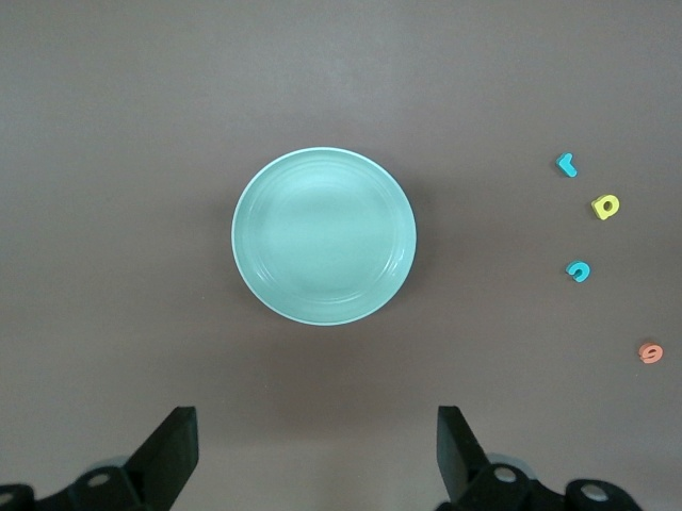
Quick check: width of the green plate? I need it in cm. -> 19.6 centimeters
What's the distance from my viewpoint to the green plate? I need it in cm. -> 45.8 centimeters
